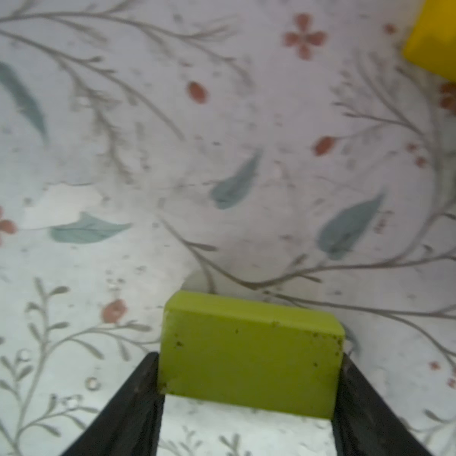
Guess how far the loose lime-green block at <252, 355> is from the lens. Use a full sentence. In this image, the depth of the loose lime-green block at <252, 355> is roughly 8.4 centimetres.
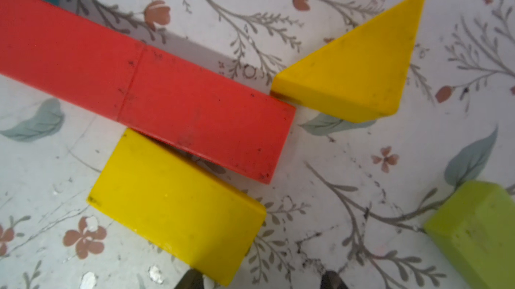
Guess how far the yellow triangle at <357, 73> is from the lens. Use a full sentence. In this image, the depth of the yellow triangle at <357, 73> is roughly 7.8 centimetres.
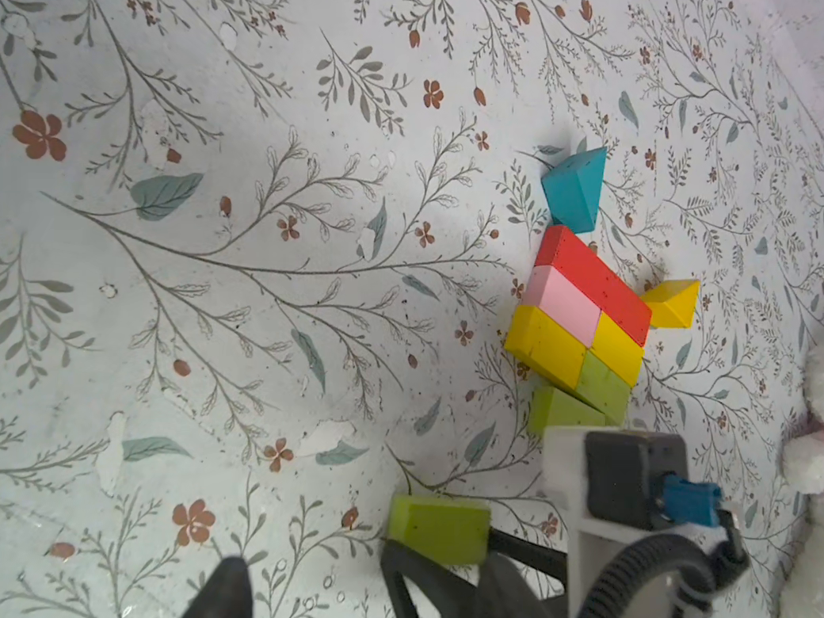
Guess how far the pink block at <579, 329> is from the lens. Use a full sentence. In this image, the depth of the pink block at <579, 329> is roughly 36.4 centimetres.
